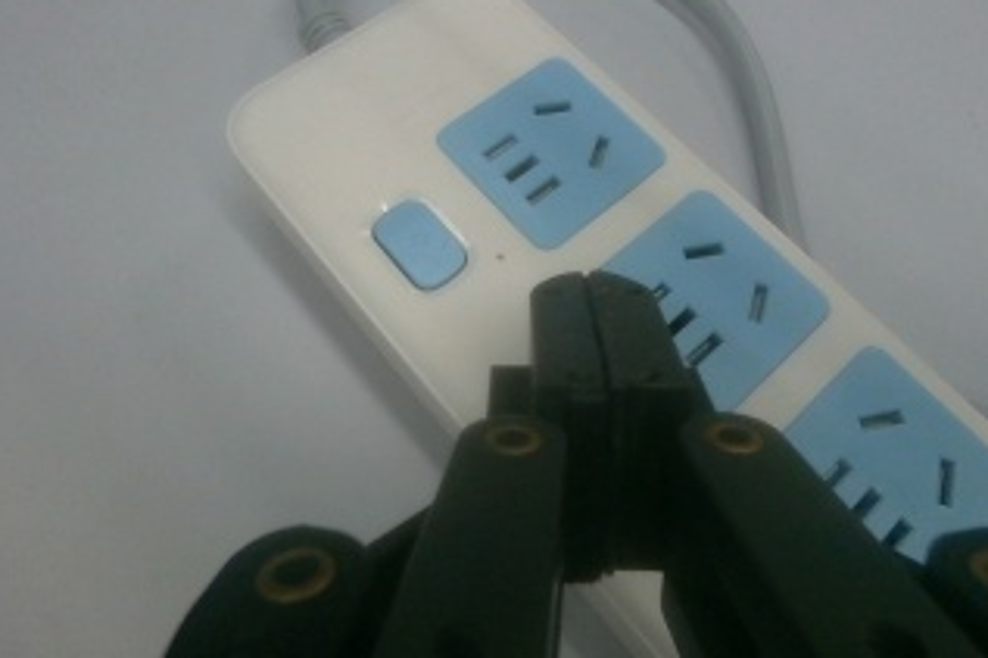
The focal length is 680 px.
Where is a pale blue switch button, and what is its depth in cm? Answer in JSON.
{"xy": [422, 244], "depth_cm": 12.5}
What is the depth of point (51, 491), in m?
0.132
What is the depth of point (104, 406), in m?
0.139
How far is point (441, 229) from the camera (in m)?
0.127
